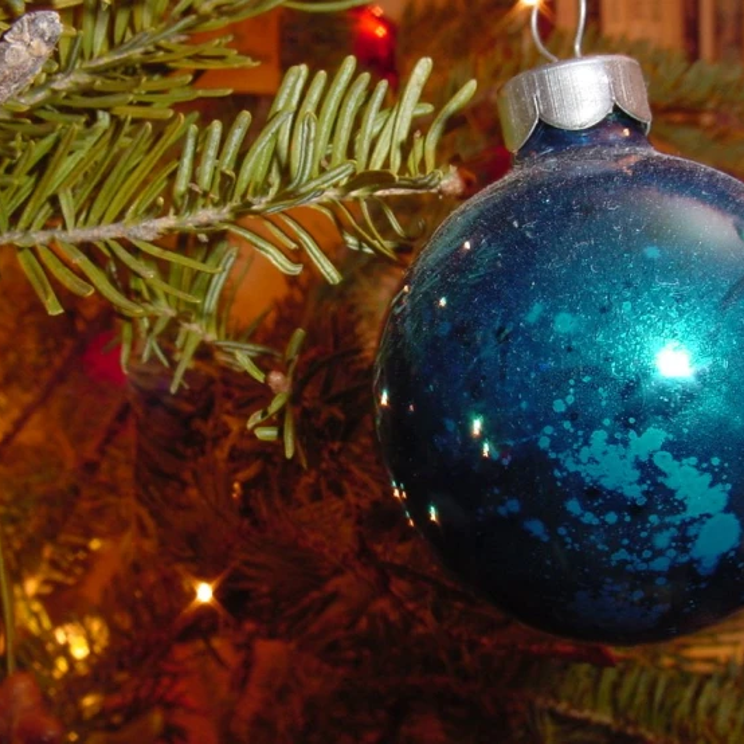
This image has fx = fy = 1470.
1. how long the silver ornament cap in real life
19mm
